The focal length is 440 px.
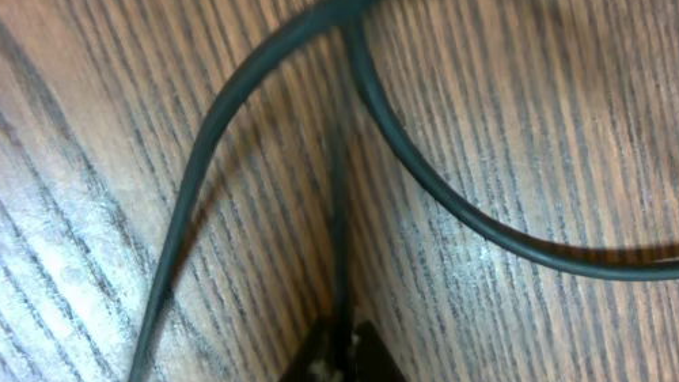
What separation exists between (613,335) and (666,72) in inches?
2.37

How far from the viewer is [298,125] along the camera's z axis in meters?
0.088

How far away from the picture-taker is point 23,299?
91 millimetres

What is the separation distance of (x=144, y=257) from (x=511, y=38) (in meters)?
0.086

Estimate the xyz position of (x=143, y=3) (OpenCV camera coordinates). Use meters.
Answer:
(-0.036, -0.035, 0.081)

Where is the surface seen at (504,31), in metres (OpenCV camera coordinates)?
(0.033, -0.032, 0.087)

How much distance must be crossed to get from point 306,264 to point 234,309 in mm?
18

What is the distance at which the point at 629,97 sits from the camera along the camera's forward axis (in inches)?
3.58

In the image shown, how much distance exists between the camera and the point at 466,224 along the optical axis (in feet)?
0.308

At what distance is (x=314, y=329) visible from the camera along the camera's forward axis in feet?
0.281

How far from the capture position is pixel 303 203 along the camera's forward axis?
9.1cm

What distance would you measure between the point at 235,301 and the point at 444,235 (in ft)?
0.153

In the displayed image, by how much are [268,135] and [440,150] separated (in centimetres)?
3.5

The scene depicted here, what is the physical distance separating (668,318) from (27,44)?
0.149m

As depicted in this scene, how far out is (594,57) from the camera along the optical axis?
89 millimetres

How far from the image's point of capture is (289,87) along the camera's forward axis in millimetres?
86

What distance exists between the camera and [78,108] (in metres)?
0.084

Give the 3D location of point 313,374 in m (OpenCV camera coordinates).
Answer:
(-0.004, 0.028, 0.069)
